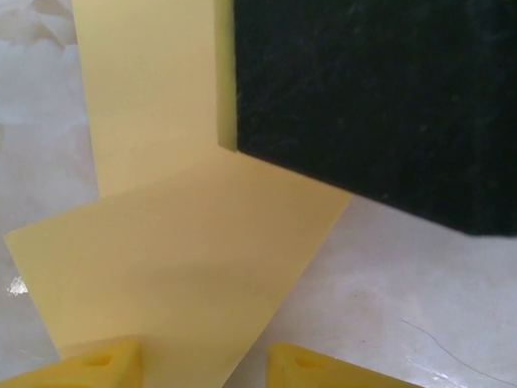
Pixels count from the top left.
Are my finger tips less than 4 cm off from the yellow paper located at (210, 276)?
Yes
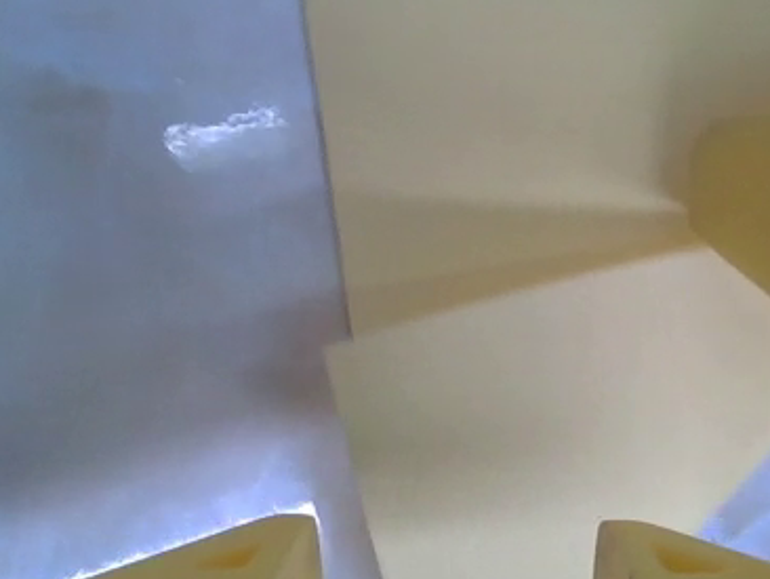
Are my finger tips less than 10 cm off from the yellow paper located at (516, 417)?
Yes
